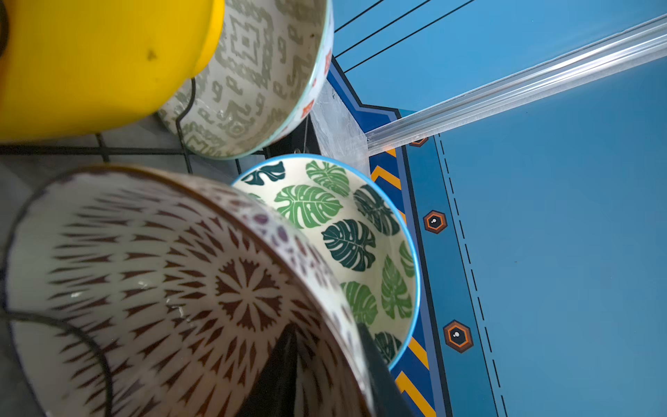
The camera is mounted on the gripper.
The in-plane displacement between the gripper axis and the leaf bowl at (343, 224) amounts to 1 centimeter right and 0 centimeters up.
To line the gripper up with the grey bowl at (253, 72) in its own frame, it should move 5 centimeters left and 9 centimeters up.
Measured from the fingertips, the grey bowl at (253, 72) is 16 centimeters away.
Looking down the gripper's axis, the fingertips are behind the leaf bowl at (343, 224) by 8 centimeters.
